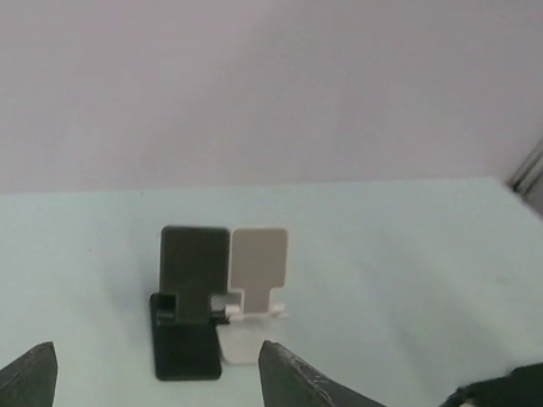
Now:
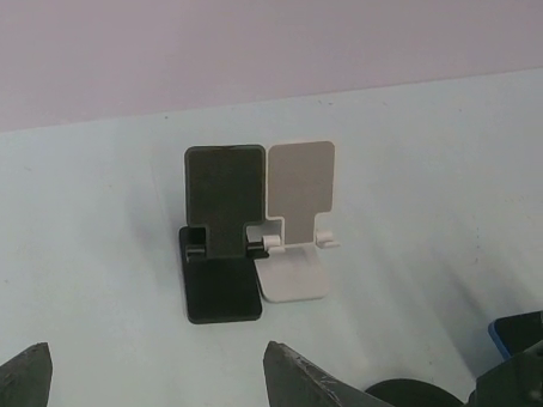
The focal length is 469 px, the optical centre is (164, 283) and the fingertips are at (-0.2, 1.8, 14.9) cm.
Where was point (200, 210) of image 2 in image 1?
[172, 279]
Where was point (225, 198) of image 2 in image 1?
[194, 270]
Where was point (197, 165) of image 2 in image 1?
[172, 241]
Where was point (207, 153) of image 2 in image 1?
[180, 231]
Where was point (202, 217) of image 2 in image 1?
[173, 286]
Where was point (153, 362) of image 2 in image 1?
out of view
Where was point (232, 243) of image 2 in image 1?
[198, 310]
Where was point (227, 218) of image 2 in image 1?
[195, 288]
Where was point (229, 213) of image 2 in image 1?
[196, 284]
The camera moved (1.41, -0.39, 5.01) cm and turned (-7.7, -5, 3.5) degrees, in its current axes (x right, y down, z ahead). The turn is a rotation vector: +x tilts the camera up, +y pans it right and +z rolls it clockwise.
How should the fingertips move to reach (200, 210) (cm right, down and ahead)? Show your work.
Same point in image 1: (172, 279)
Lens distortion: small
Without the rotation = (172, 279) rotated by (7.7, 5, -3.5) degrees = (211, 214)
Parallax in x = 211 - 200 = 11 px
Pixels from centre = 211 - 164 = 47 px
Depth = (focal length · move right - pixels from centre · move ahead) / parallax = (469 · 1.41 - 47 · 5.01) / 11 = (661.29 - 235.47) / 11 = 425.82 / 11 = 38.7 cm
Right of the camera = (x - centre x) · depth / focal length = (200 - 164) · 38.7 / 469 = 3.0 cm
Down from the camera = (y - centre y) · depth / focal length = (210 - 283) · 38.7 / 469 = -6.0 cm
Offset = (right, down, depth) - fingertips = (3.0, -6.0, 38.7) - (-0.2, 1.8, 14.9) = (3.2, -7.8, 23.8) cm
Would closing now pinch that exact spot? no
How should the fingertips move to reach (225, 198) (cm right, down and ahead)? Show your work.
Same point in image 1: (194, 270)
Lens distortion: small
Without the rotation = (194, 270) rotated by (7.7, 5, -3.5) degrees = (233, 203)
Parallax in x = 233 - 225 = 8 px, too small to triangulate
Depth by eye ≈ 39.4 cm
Right of the camera = (x - centre x) · depth / focal length = (225 - 164) · 39.4 / 469 = 5.1 cm
Down from the camera = (y - centre y) · depth / focal length = (198 - 283) · 39.4 / 469 = -7.1 cm
Offset = (right, down, depth) - fingertips = (5.1, -7.1, 39.4) - (-0.2, 1.8, 14.9) = (5.3, -8.9, 24.5) cm
Would closing now pinch that exact spot? no
